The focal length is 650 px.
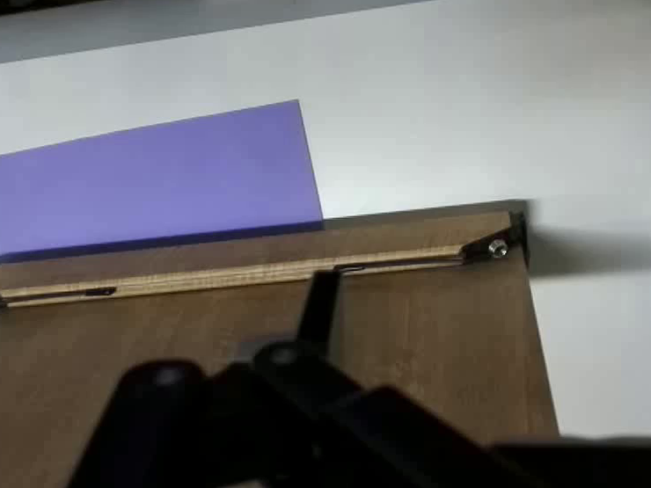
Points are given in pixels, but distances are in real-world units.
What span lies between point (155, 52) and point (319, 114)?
12.5 cm

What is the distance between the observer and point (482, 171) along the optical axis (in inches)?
17.12

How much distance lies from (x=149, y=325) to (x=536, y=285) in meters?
0.261

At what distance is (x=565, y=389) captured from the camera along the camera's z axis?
1.485 feet

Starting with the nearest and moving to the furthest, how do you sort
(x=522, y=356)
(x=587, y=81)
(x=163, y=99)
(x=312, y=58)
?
(x=522, y=356) < (x=587, y=81) < (x=312, y=58) < (x=163, y=99)

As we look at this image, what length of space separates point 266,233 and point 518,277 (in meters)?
0.188

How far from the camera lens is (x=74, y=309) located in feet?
1.530

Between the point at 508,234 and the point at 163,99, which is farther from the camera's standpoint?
the point at 163,99

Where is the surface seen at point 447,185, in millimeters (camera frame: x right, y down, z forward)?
(85, -41, 442)

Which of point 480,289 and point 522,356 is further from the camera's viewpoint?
point 480,289

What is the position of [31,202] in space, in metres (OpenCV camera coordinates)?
(-0.220, -0.032, 0.515)

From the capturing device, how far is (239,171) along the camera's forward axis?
0.474 metres

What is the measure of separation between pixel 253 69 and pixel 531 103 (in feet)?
0.634

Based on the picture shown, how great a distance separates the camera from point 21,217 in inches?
20.46

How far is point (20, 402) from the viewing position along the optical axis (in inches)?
15.49

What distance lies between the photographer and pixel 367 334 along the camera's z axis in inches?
14.65

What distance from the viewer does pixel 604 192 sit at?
42.0 cm

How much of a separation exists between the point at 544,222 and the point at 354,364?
0.575 feet

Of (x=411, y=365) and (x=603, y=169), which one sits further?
(x=603, y=169)

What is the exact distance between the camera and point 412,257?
40.8 centimetres

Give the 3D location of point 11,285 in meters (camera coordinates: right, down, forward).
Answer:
(-0.218, 0.029, 0.484)

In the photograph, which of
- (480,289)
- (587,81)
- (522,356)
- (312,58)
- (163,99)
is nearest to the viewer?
(522,356)

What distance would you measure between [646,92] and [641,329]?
163 mm
